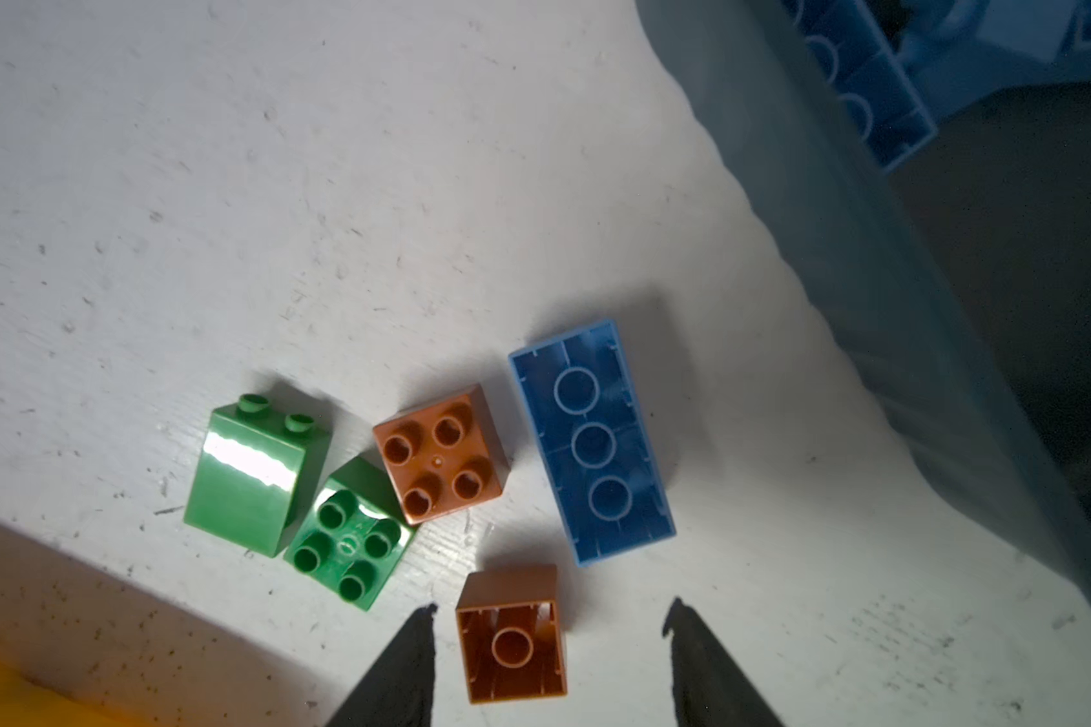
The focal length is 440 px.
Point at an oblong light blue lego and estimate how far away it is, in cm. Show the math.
Position in the image: (572, 375)
Edge pixels: (559, 335), (630, 548)
Span in the image = √((630 − 559)² + (548 − 335)²) = 225 px
Actual span ≈ 6.4 cm
Distance from the camera = focal length × actual span ÷ span in the image = 440 × 6.4 ÷ 225 = 12.5 cm
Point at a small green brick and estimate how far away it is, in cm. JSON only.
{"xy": [262, 456], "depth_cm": 13.6}
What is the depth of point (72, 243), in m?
0.144
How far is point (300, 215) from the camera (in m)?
0.141
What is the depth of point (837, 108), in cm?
7.3
